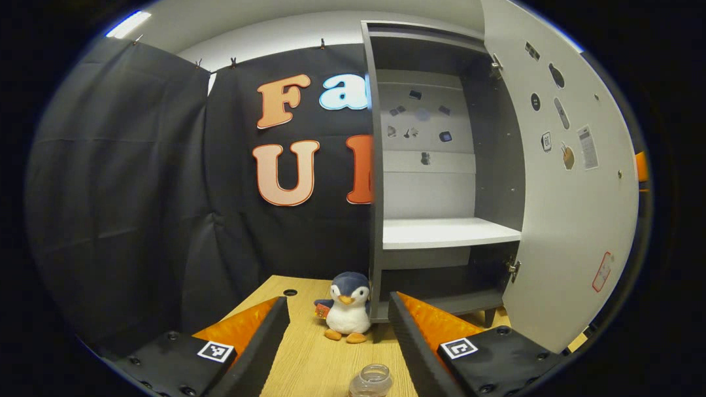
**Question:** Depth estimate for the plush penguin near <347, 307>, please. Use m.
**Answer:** Maybe 0.478 m.

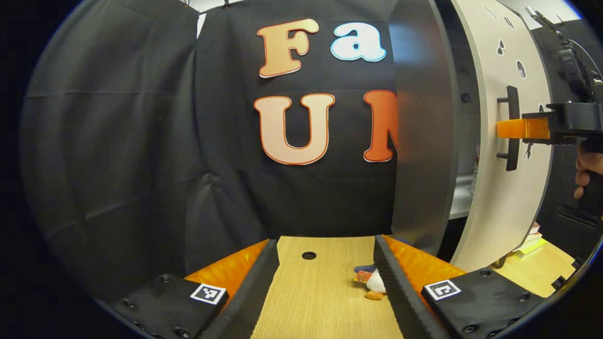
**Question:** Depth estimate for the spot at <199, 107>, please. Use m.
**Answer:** Maybe 0.785 m.

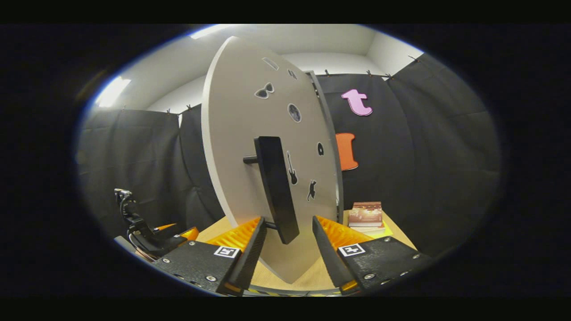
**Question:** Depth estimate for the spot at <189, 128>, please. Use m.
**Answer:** Maybe 0.610 m.

